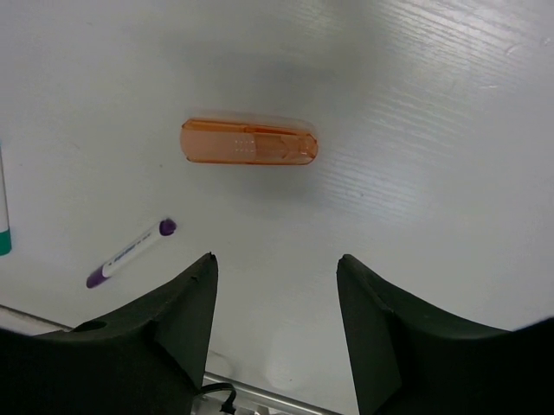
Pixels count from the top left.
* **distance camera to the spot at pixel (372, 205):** 226 mm
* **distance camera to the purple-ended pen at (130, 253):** 281 mm
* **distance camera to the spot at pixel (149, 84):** 208 mm
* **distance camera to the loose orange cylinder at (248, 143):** 205 mm
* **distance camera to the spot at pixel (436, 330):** 67 mm
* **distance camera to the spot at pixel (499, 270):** 237 mm
